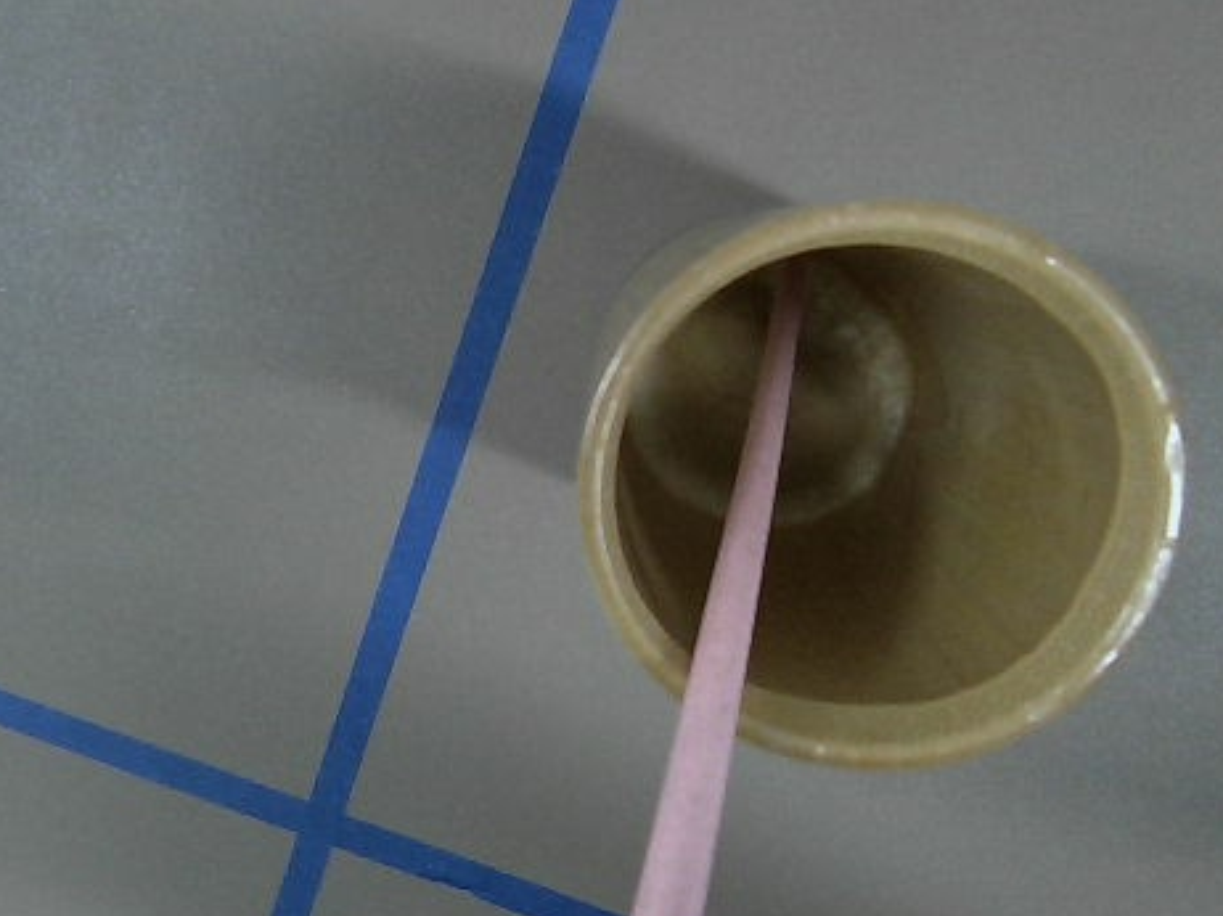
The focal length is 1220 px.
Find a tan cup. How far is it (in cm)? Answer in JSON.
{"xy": [978, 506], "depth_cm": 22.6}
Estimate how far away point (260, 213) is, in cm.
29.8
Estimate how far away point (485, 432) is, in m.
0.30
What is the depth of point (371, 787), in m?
0.32
